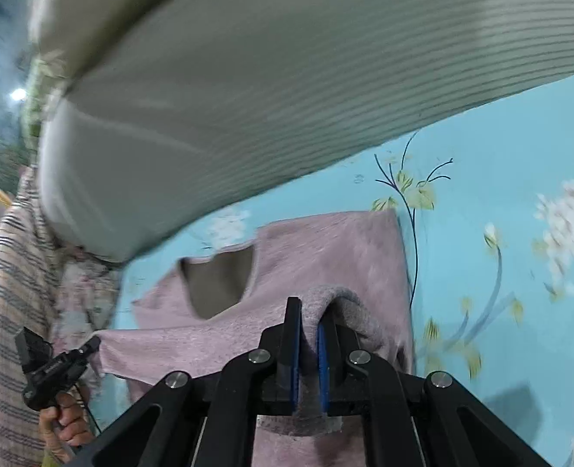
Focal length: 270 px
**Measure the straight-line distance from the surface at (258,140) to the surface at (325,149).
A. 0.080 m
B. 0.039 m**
A

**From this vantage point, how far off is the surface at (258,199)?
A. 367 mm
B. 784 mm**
A

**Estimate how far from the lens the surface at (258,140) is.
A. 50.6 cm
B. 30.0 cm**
B

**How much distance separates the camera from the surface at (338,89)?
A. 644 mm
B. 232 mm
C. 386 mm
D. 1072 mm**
B

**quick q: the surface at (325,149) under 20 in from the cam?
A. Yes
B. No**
A

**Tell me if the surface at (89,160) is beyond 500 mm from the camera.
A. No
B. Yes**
A

